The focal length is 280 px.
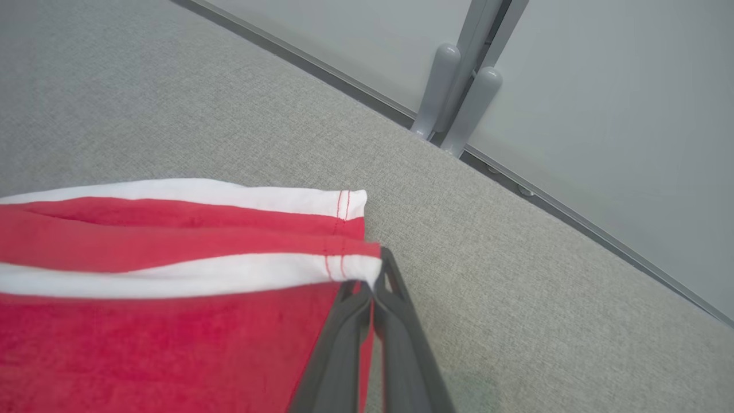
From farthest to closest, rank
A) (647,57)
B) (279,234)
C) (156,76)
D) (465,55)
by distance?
1. (465,55)
2. (647,57)
3. (156,76)
4. (279,234)

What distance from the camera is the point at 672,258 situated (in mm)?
440

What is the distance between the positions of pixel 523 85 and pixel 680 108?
173 millimetres

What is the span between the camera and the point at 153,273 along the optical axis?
5.49 inches

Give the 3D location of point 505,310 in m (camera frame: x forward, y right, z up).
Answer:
(0.173, 0.085, -0.049)

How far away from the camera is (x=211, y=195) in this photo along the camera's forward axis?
0.170 m

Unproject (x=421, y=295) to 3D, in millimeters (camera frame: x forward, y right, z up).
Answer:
(170, 33, -39)

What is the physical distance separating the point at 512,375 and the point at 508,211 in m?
0.108

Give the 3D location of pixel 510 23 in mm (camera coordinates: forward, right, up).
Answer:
(341, 176, 256)

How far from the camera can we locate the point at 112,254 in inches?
5.51

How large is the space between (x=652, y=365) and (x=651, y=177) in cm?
32.8

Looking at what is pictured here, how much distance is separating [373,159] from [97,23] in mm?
292

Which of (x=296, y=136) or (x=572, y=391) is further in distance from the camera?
(x=296, y=136)

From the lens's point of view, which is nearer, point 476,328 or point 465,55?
point 476,328

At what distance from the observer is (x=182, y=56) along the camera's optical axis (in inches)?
9.26

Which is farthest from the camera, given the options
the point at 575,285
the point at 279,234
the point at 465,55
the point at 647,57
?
the point at 465,55

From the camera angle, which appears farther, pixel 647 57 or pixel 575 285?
pixel 647 57

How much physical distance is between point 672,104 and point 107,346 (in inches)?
20.75

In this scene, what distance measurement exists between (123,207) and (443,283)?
0.631 ft

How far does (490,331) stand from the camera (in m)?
0.166

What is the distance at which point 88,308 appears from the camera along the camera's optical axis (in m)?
0.131

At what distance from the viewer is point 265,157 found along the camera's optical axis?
0.651ft

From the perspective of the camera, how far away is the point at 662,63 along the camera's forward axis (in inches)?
10.88
